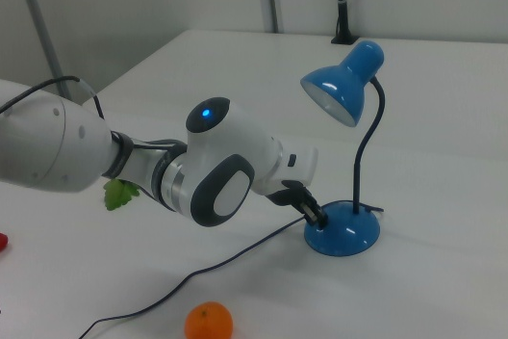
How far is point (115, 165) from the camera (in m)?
0.82
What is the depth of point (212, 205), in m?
0.80
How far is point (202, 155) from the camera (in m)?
0.80
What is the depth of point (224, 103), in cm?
81.4
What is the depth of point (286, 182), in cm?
88.1
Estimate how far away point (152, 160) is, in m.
0.87
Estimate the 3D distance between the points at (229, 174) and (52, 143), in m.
0.26
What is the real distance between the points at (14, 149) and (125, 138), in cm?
23.5
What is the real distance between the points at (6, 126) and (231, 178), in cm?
31.0
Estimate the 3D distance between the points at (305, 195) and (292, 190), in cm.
5.4
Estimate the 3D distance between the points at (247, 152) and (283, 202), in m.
0.15
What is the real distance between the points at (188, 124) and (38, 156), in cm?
24.3
